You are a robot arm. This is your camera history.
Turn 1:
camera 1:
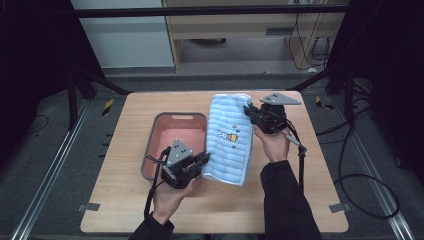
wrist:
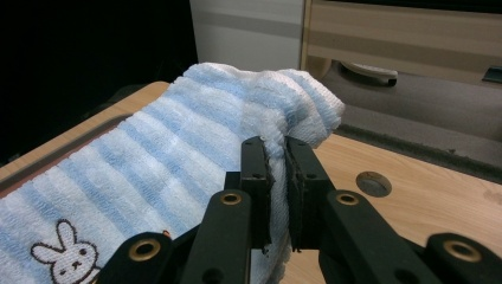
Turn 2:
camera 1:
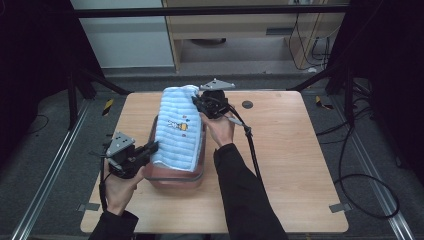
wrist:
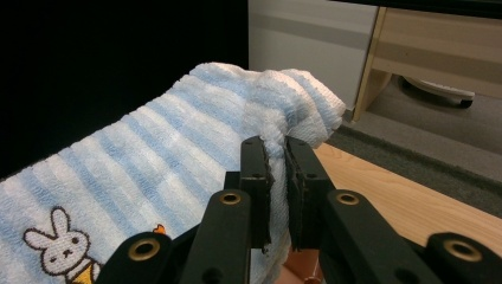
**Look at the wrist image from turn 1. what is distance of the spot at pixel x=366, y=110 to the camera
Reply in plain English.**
The camera is 150 cm from the spot at pixel x=366, y=110.

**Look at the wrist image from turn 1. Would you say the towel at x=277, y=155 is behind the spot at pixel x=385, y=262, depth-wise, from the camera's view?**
Yes.

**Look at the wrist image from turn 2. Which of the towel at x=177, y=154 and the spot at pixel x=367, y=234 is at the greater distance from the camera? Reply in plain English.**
The towel at x=177, y=154, it's more distant.

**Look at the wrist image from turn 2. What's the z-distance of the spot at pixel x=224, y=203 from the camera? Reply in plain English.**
7 cm, roughly.

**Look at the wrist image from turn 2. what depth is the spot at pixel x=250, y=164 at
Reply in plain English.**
8 cm, roughly.

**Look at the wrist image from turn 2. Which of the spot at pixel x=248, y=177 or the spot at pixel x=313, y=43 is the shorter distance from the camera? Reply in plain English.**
The spot at pixel x=248, y=177 is closest.

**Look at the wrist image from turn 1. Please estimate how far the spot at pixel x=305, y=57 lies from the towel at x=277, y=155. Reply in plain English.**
142 cm

